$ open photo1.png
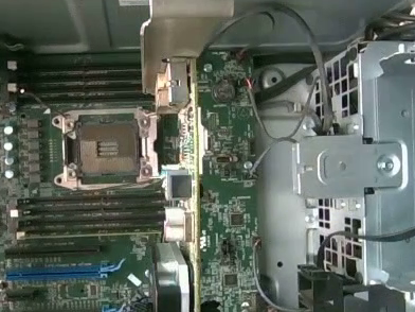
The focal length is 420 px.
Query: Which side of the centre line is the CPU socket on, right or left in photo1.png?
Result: left
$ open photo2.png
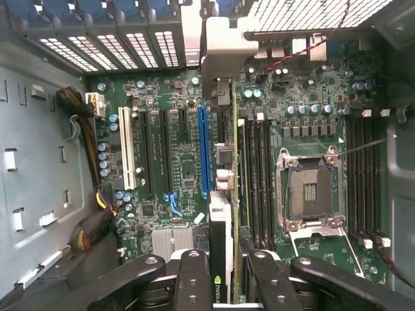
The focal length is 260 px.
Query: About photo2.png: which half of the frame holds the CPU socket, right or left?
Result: right
